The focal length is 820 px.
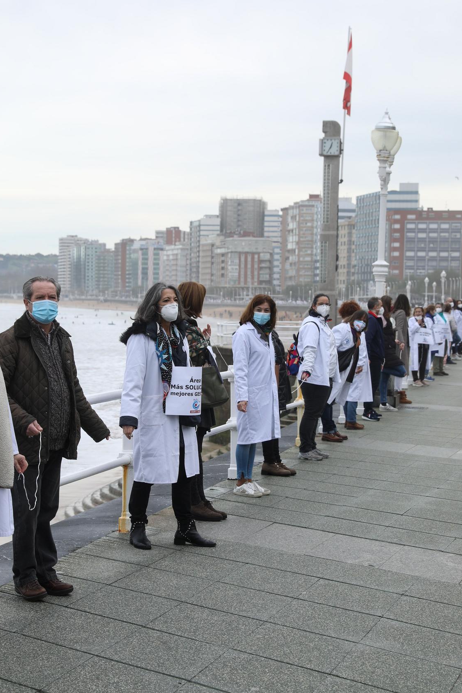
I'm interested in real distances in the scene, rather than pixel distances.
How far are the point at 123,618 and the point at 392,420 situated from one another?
26.0 ft

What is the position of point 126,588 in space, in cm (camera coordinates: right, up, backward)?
(-57, -131, -443)

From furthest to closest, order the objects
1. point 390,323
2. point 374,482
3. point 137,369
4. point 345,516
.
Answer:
point 390,323
point 374,482
point 345,516
point 137,369

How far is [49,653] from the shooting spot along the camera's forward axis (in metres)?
3.58

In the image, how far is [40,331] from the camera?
428 centimetres

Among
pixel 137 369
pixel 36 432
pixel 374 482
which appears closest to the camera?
pixel 36 432

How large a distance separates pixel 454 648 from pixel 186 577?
1.54m

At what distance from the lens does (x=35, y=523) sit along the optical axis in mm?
4294

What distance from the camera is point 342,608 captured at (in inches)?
165

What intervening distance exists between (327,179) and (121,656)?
12.6 metres

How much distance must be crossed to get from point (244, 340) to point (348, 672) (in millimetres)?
3593

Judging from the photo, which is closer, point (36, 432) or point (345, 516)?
point (36, 432)

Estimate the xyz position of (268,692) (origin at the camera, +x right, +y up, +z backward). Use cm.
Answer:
(15, -139, -328)

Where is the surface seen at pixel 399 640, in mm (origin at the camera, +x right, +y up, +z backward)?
(790, -1384, -3842)

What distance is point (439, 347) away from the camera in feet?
60.4

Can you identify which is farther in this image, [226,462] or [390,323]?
[390,323]

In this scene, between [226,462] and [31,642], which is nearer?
[31,642]

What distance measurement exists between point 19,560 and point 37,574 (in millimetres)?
158

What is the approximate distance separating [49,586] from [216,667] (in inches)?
48.0

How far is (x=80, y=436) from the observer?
4.32 metres

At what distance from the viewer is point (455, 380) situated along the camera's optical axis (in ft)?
57.4

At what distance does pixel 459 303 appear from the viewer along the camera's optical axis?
25493 mm

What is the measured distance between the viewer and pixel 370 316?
1149 centimetres
